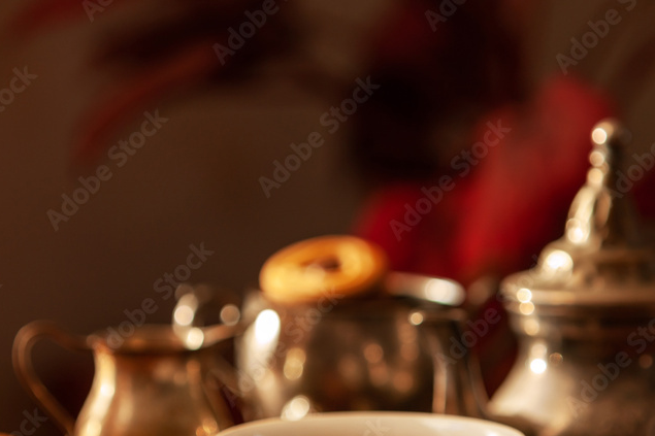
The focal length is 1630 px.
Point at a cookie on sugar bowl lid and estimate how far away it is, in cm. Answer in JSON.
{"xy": [323, 270], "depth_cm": 84.4}
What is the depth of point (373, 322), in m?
0.783
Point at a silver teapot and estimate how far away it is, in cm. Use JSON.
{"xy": [634, 353], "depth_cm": 65.6}
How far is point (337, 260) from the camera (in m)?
0.859
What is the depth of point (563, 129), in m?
1.131
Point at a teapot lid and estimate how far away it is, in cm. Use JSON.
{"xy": [597, 247], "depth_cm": 67.5}
